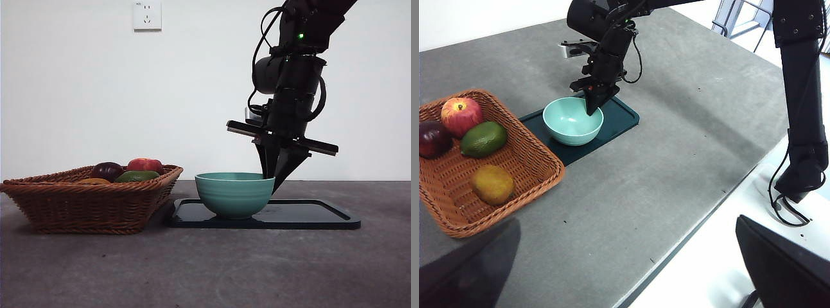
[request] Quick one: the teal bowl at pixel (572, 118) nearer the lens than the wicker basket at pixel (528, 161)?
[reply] No.
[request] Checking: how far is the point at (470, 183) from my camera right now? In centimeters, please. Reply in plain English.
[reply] That's 47.2 cm.
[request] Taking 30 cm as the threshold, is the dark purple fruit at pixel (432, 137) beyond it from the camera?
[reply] Yes.
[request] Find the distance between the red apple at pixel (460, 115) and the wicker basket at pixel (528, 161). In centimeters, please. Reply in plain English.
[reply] I'd say 14.3 cm.
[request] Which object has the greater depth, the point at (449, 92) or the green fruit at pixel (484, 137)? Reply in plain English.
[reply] Farther: the point at (449, 92)
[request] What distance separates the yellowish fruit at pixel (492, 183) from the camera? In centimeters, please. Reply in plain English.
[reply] Looks like 46.2 cm.
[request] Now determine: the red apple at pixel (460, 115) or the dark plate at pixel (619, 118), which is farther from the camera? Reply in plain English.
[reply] The dark plate is further away.
